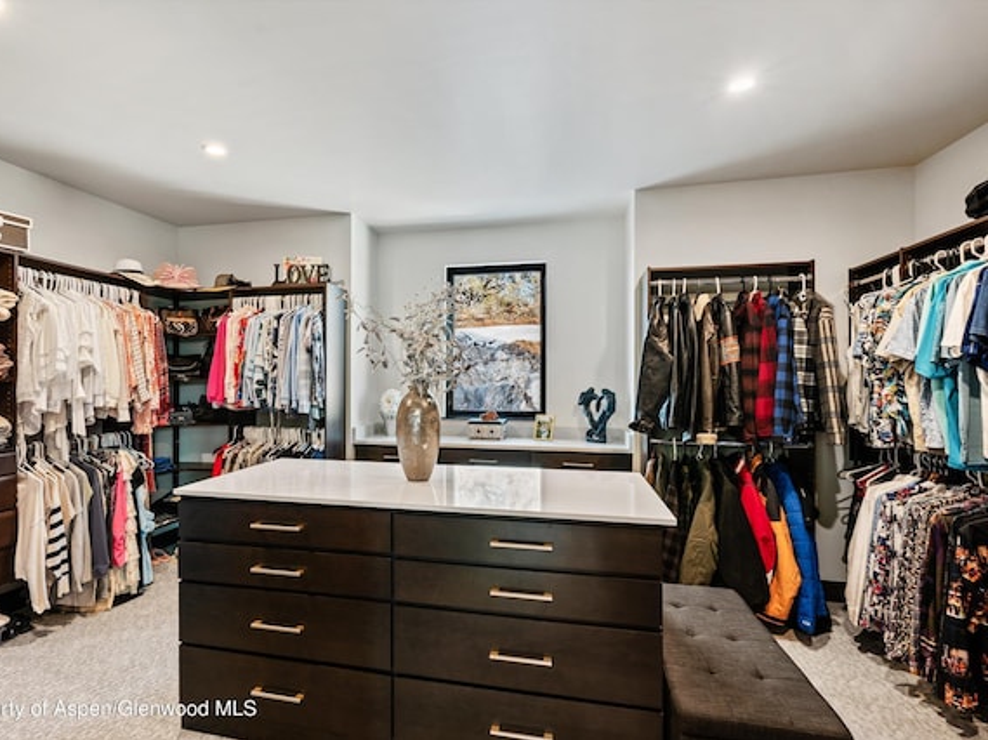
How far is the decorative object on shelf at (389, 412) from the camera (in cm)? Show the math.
Edge pixels: (396, 388), (386, 434)
True size ≈ 37.9 cm
Size in pixels = √((396 − 386)² + (434 − 388)²) = 47 px
Focal length ≈ 530 px
Depth = focal length × true size / size in pixels = 530 × 37.9 / 47 = 427.4 cm
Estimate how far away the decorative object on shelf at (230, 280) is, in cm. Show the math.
Edge pixels: (213, 285), (251, 285)
True size ≈ 30.5 cm
Size in pixels = 251 − 213 = 38 px
Depth = focal length × true size / size in pixels = 530 × 30.5 / 38 = 425.4 cm
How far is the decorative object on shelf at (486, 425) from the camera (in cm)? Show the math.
Edge pixels: (467, 425), (505, 425)
True size ≈ 29.5 cm
Size in pixels = 505 − 467 = 38 px
Depth = focal length × true size / size in pixels = 530 × 29.5 / 38 = 411.4 cm
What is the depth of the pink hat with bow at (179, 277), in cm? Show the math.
Edge pixels: (152, 273), (198, 280)
True size ≈ 35.0 cm
Size in pixels = √((198 − 152)² + (280 − 273)²) = 47 px
Depth = focal length × true size / size in pixels = 530 × 35.0 / 47 = 394.7 cm
